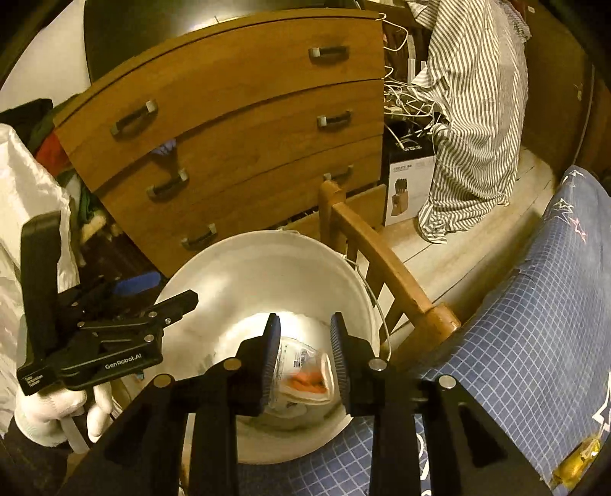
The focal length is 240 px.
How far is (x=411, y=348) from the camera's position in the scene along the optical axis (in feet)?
0.687

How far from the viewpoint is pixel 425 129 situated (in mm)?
625

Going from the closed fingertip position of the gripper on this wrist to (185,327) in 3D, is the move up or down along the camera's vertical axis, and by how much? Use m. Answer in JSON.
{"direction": "down", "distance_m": 0.048}

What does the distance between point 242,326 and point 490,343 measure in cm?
32.3

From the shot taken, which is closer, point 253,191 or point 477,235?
point 253,191

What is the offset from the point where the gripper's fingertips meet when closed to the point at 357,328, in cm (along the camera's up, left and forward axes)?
(-2.5, -4.7, 7.8)

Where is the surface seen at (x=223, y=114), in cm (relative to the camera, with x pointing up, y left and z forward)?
(29.1, 16.0, 37.9)

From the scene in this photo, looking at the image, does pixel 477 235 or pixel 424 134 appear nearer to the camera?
pixel 424 134

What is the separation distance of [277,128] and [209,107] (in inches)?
6.47

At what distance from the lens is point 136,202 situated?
415 mm

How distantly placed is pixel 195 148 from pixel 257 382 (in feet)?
1.569

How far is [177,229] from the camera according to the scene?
522 mm

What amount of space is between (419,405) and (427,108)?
0.873m

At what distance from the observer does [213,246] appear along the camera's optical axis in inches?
10.03

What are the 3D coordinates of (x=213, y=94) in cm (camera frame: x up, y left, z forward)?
(31.5, 17.2, 33.6)

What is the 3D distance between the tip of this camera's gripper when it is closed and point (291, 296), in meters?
0.188

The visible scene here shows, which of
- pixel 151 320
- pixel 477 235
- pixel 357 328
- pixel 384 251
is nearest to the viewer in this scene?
pixel 151 320

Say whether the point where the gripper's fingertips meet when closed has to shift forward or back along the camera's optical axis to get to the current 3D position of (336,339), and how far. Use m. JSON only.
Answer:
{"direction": "back", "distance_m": 0.023}

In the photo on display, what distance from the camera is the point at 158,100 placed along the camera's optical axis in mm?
287

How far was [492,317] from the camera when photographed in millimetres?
202

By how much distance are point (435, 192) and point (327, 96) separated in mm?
602

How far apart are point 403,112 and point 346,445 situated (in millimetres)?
784

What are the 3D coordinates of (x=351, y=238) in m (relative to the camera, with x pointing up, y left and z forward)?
(0.028, -0.057, 0.282)

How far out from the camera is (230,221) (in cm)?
58.6

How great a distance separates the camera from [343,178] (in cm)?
65.8

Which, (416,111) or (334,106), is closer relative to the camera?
(334,106)

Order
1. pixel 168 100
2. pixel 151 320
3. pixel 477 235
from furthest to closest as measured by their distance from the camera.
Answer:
1. pixel 477 235
2. pixel 168 100
3. pixel 151 320
